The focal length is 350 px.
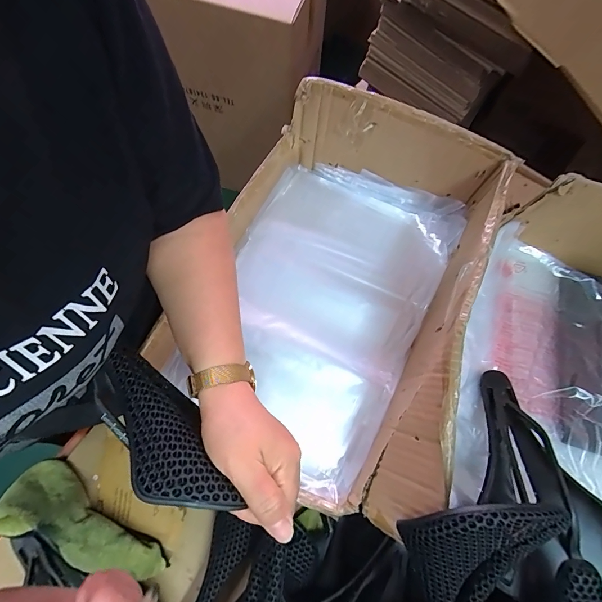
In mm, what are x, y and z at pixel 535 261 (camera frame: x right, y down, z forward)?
(345, -57, 507)

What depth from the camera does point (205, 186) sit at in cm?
29.6

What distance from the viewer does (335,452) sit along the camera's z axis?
0.435 metres

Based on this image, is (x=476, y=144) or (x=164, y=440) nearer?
(x=164, y=440)

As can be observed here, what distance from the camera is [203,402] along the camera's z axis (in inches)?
10.65

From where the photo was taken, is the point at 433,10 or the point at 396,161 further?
the point at 433,10

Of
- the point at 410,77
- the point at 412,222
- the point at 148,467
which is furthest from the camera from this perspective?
the point at 410,77

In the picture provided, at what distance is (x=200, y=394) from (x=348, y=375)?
0.775 ft

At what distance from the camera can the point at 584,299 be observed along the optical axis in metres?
0.485

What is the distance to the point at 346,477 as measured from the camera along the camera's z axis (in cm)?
42.1

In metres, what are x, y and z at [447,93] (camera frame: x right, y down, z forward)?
(0.302, -0.429, 0.712)

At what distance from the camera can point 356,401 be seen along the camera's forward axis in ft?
1.471

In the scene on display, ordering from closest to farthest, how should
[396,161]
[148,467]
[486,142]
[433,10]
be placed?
1. [148,467]
2. [486,142]
3. [396,161]
4. [433,10]

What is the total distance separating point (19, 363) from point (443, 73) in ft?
2.770

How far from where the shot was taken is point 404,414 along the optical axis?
0.361 meters

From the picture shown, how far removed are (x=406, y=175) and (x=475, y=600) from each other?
0.474 metres

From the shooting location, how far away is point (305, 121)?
1.514 ft

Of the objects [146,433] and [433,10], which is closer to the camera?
[146,433]

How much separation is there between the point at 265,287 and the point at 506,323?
13.37 inches

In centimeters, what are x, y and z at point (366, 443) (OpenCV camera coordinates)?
(8.1, 17.6, 42.6)

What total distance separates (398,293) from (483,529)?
0.296 metres

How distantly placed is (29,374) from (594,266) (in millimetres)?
662

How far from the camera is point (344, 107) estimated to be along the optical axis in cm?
42.7
